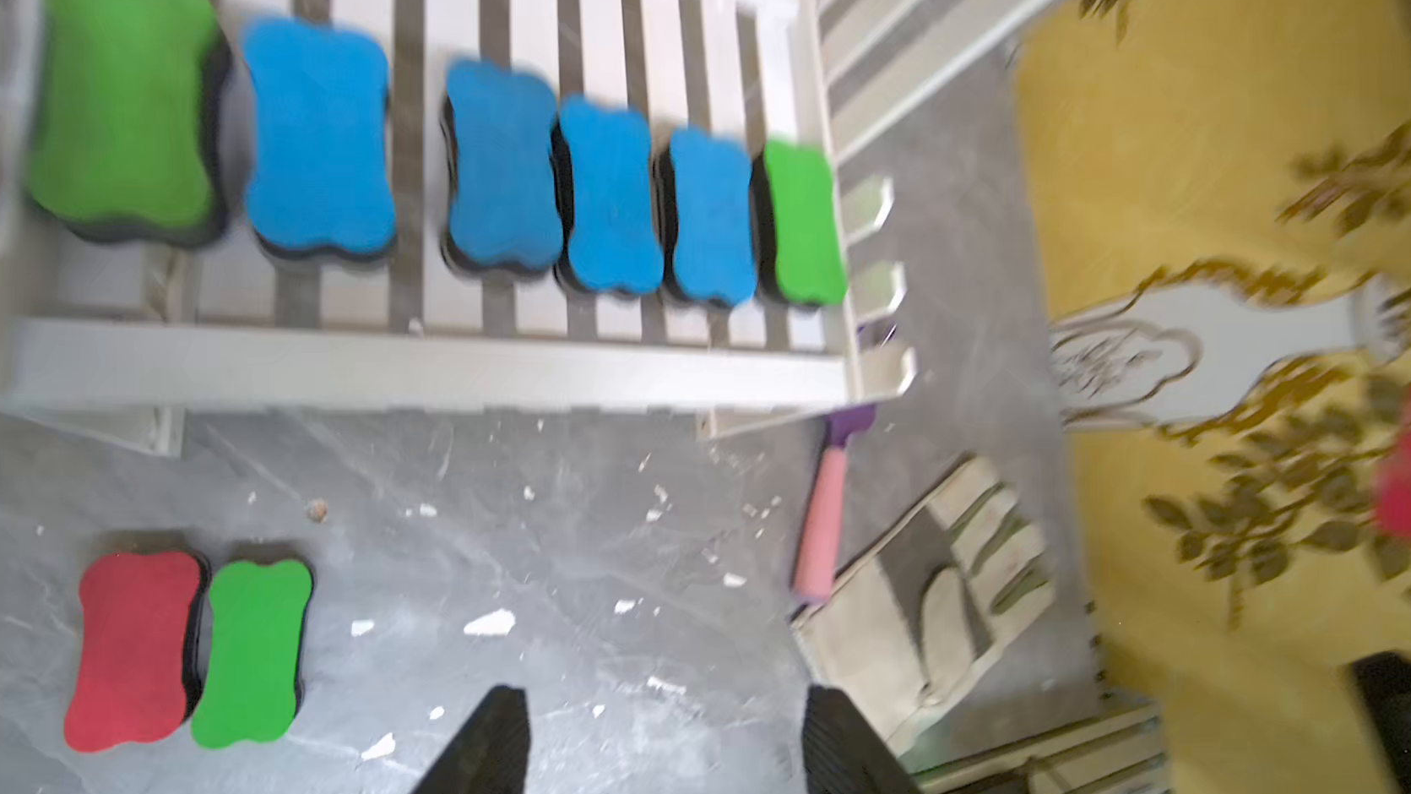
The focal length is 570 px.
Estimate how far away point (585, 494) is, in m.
0.344
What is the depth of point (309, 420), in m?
0.288
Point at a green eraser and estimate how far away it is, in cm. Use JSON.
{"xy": [255, 595], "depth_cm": 25.3}
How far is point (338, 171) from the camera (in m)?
0.172
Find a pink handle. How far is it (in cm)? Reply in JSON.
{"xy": [824, 518], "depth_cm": 39.6}
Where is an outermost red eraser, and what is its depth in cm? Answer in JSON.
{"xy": [138, 691], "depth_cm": 23.2}
